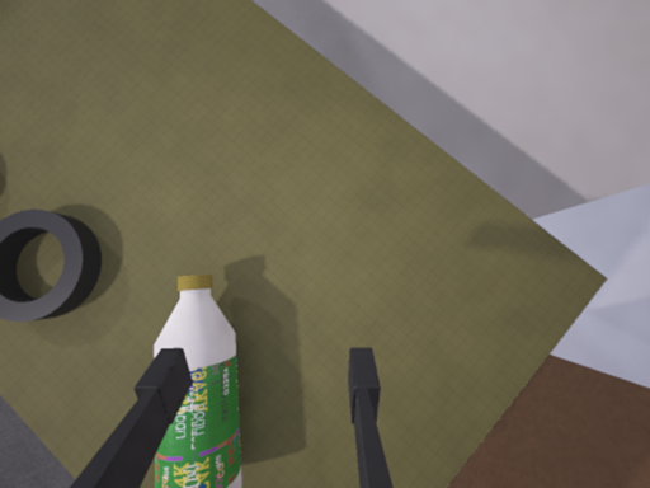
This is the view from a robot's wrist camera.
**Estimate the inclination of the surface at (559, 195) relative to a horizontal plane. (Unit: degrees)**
Approximately 90°.

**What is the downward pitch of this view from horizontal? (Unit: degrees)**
Approximately 83°.

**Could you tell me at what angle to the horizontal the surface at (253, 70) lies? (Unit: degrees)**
Approximately 0°.

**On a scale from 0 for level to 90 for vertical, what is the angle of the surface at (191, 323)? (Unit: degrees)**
Approximately 33°.

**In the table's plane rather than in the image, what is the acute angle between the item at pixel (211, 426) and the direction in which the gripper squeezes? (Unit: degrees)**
Approximately 85°.

